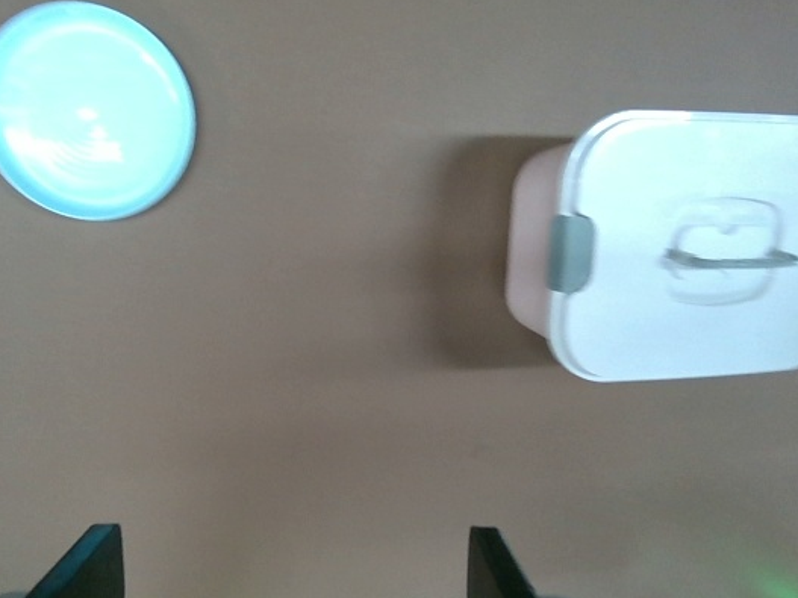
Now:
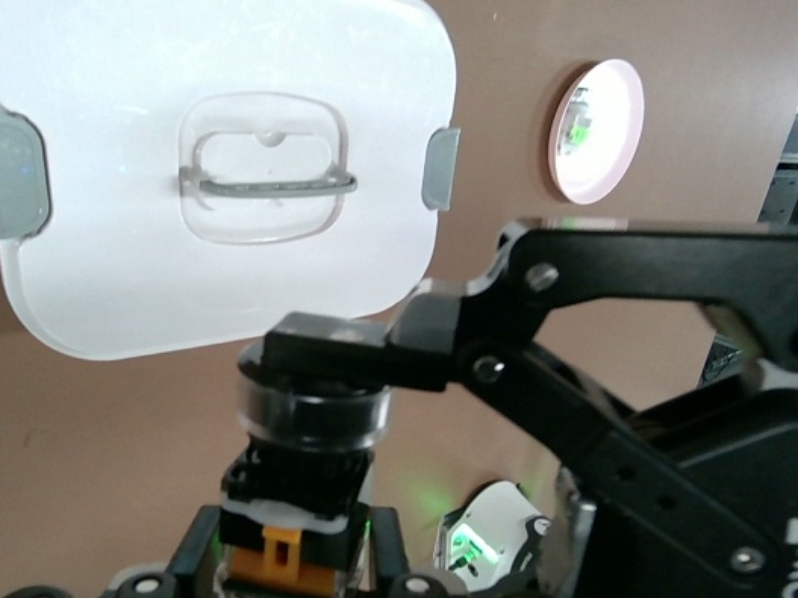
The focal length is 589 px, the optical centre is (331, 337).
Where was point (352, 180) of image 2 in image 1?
[794, 257]
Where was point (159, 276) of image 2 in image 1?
[643, 323]
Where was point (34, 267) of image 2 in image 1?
[577, 310]
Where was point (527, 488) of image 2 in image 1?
out of view
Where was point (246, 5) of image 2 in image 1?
[723, 142]
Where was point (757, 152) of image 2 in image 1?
out of view
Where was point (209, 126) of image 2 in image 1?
[686, 221]
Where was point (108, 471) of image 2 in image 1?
[522, 489]
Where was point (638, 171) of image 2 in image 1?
out of view
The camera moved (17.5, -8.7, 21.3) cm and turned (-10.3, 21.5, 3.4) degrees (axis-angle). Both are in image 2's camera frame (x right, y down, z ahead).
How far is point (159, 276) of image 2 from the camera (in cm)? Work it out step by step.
Same point in image 1: (643, 323)
Lens distortion: small
Corrected for the turn = (643, 323) rotated by (10.3, -21.5, -3.4) degrees = (396, 211)
Shift in x = 396 - 159 = 237 px
Pixels from centre = 396 - 331 = 65 px
Depth = (focal length * move right - pixels from centre * move ahead) / shift = (589 * 17.5 - 65 * 21.3) / 237 = (10307.5 - 1384.5) / 237 = 8923 / 237 = 37.6 cm
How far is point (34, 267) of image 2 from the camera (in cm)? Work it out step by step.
Same point in image 1: (577, 310)
Lens distortion: small
Corrected for the turn = (577, 310) rotated by (10.3, -21.5, -3.4) degrees = (341, 200)
Shift in x = 341 - 34 = 307 px
Pixels from centre = 341 - 331 = 10 px
Depth = (focal length * move right - pixels from centre * move ahead) / shift = (589 * 17.5 - 10 * 21.3) / 307 = (10307.5 - 213) / 307 = 10094.5 / 307 = 32.9 cm
